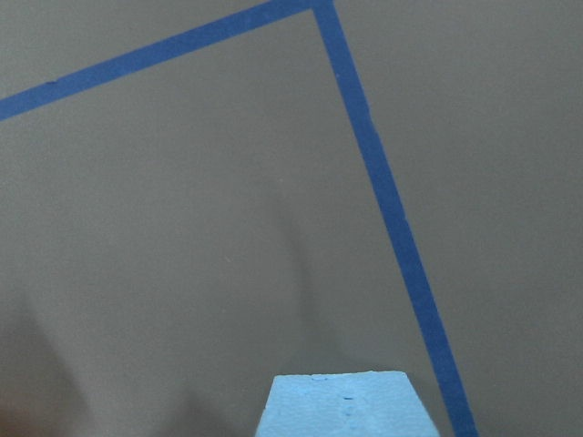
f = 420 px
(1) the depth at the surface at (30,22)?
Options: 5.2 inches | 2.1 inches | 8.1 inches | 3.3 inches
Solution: 8.1 inches
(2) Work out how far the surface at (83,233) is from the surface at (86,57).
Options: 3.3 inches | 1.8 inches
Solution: 3.3 inches
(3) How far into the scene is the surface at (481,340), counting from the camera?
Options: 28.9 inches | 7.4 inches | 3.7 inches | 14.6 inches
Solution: 7.4 inches
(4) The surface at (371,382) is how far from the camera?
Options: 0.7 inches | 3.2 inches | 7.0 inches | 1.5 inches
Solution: 7.0 inches
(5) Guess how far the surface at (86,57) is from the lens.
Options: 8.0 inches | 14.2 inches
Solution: 8.0 inches
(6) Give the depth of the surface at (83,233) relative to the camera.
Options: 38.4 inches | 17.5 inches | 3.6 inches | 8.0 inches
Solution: 8.0 inches
